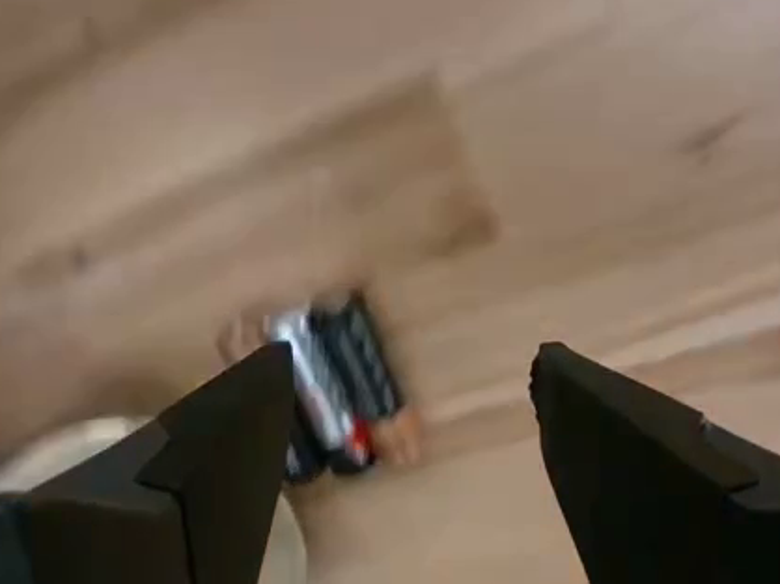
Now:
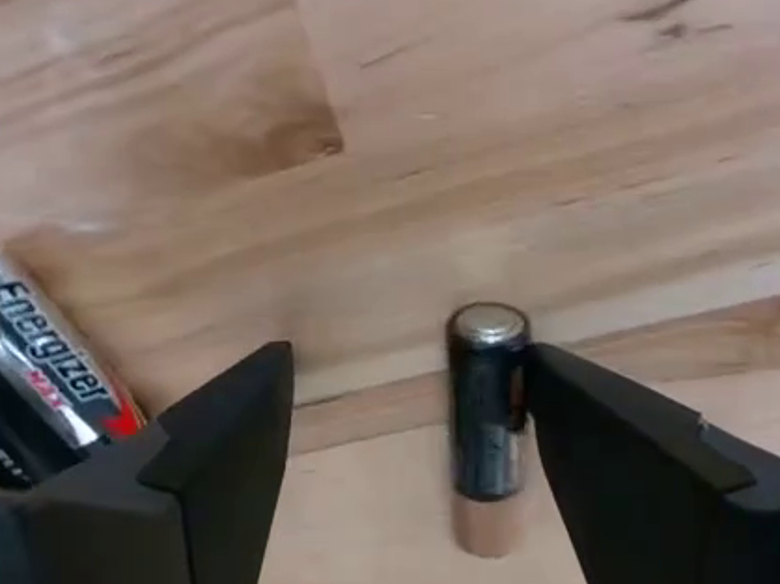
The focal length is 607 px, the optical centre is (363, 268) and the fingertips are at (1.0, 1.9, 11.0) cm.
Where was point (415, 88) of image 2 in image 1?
[543, 200]
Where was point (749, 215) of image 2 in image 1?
[777, 264]
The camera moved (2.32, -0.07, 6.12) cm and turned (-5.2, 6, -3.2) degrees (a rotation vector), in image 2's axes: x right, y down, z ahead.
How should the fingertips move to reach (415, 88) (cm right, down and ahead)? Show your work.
In image 1: (543, 200)
Lens distortion: small
Corrected for the turn = (543, 200) rotated by (5.2, -6, 3.2) degrees = (483, 154)
Shift in x = 483 - 415 = 68 px
Pixels from centre = 483 - 363 = 120 px
Depth = (focal length * move right - pixels from centre * move ahead) / shift = (607 * 2.32 - 120 * 6.12) / 68 = (1408.24 - 734.4) / 68 = 673.84 / 68 = 9.9 cm
Right of the camera = (x - centre x) * depth / focal length = (415 - 363) * 9.9 / 607 = 0.8 cm
Down from the camera = (y - centre y) * depth / focal length = (88 - 268) * 9.9 / 607 = -2.9 cm
From the fingertips = (right, down, depth) - fingertips = (0.8, -2.9, 9.9) - (1.0, 1.9, 11.0) = (-0.2, -4.8, -1.1) cm
Between the fingers? no
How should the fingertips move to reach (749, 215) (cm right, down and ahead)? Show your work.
In image 1: (777, 264)
Lens distortion: small
Corrected for the turn = (777, 264) rotated by (5.2, -6, 3.2) degrees = (692, 231)
Shift in x = 692 - 749 = -57 px
Pixels from centre = 692 - 363 = 329 px
Depth = (focal length * move right - pixels from centre * move ahead) / shift = (607 * 2.32 - 329 * 6.12) / (-57) = (1408.24 - 2013.48) / (-57) = -605.24 / (-57) = 10.6 cm
Right of the camera = (x - centre x) * depth / focal length = (749 - 363) * 10.6 / 607 = 6.7 cm
Down from the camera = (y - centre y) * depth / focal length = (215 - 268) * 10.6 / 607 = -0.9 cm
From the fingertips = (right, down, depth) - fingertips = (6.7, -0.9, 10.6) - (1.0, 1.9, 11.0) = (5.7, -2.8, -0.4) cm
Between the fingers? no
